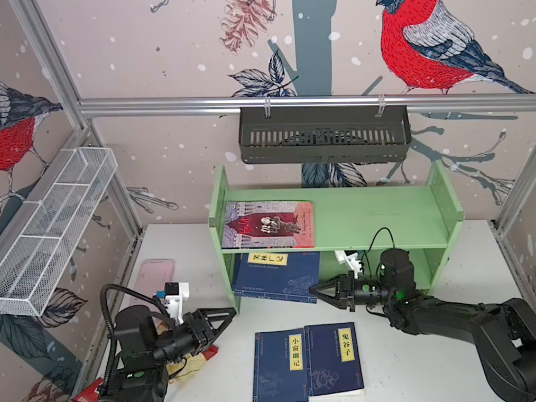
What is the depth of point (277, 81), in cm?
93.1
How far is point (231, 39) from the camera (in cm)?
86.3
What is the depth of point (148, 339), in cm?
65.6
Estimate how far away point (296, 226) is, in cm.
83.9
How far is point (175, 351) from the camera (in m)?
0.70
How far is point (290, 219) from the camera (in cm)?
85.1
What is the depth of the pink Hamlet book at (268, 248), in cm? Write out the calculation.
Opposite edges: (222, 248), (314, 247)
Real span ≈ 19.4 cm
Apparent span = √((314 - 222)² + (248 - 247)²) = 92 px
Focal length ≈ 380 px
Depth = focal length × real span / apparent span = 380 × 19.4 / 92 = 80.1 cm
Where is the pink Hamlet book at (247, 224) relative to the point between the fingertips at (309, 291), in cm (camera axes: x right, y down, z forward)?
-13.6, -14.9, -2.1
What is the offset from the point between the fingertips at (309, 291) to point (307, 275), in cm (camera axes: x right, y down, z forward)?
-0.3, -3.5, 1.6
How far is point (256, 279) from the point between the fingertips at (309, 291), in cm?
12.6
